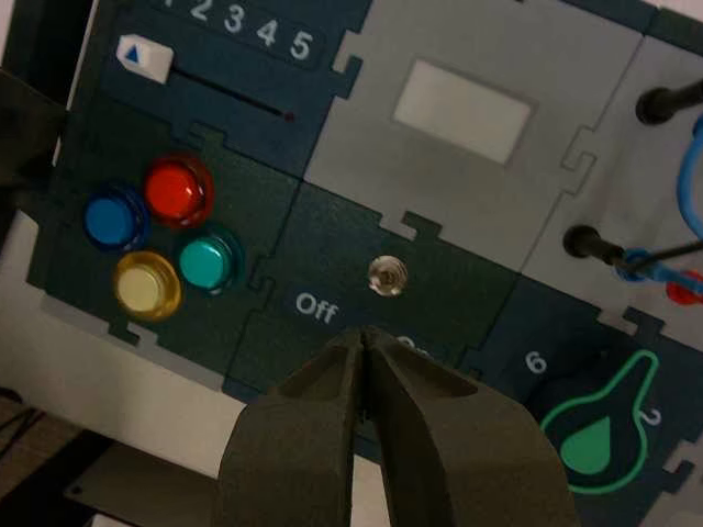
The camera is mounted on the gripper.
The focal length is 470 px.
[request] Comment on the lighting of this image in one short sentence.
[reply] The image is dimly lit, with dark shadows around the edges.
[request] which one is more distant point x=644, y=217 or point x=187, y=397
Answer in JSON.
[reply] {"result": "point x=187, y=397"}
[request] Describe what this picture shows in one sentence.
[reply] A dark gripper hovers over a panel of interlocking puzzle-like tiles with colored push buttons, a slider, a toggle switch labeled Off, a dial with a green outline, and plugged-in cables.
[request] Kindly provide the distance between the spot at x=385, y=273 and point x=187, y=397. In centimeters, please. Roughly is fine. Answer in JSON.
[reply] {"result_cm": 20}
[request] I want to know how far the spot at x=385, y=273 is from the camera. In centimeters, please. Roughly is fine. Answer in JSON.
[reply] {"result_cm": 21}
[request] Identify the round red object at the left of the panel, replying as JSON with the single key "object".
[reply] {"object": "push button"}
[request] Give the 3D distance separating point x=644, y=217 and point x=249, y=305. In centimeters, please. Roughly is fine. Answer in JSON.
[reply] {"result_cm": 17}
